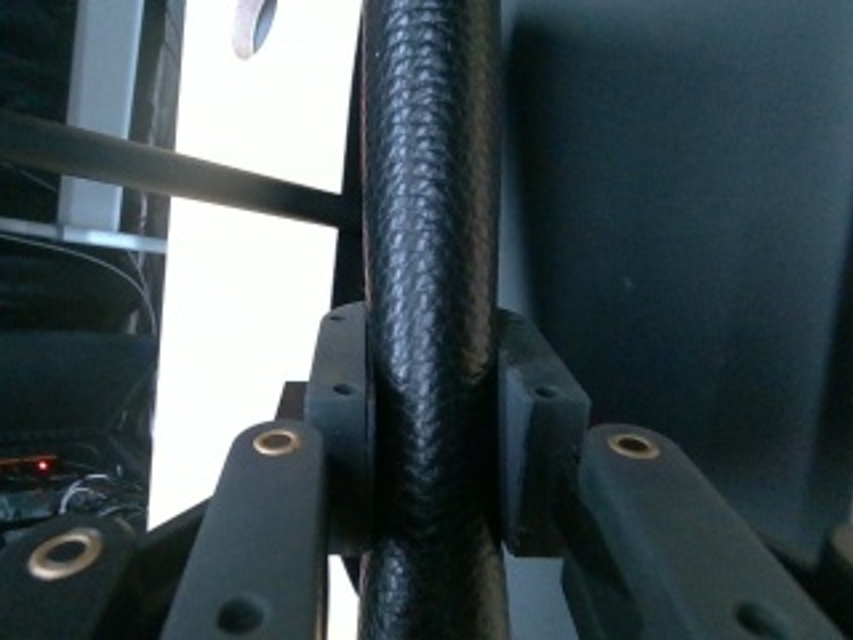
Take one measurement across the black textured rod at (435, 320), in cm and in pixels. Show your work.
True span ≈ 1.9 cm
Endpoints: (369, 320), (491, 320)
Span in the image = 491 - 369 = 122 px
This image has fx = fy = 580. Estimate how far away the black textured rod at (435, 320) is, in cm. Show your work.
Distance = focal length · true span / span in the image = 580 · 1.9 / 122 = 9.0 cm
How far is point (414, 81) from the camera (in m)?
0.088
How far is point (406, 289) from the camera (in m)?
0.089
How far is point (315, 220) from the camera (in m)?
0.190
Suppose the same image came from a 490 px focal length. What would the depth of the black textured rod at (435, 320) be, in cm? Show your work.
Distance = focal length · true span / span in the image = 490 · 1.9 / 122 = 7.6 cm
